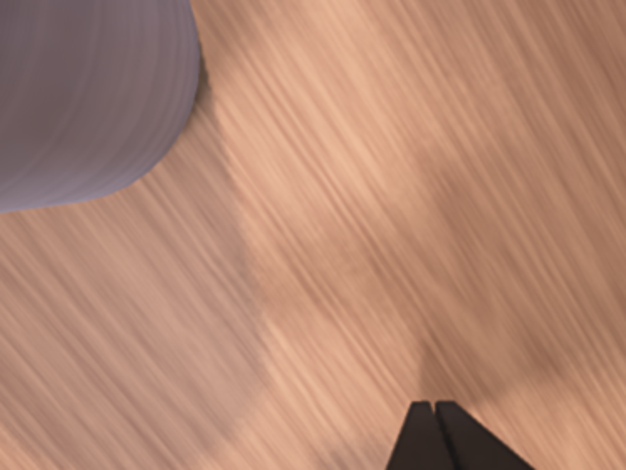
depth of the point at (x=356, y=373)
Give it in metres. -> 0.099 m.
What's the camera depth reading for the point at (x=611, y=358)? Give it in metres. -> 0.095 m.
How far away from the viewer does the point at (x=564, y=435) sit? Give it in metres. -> 0.098 m.
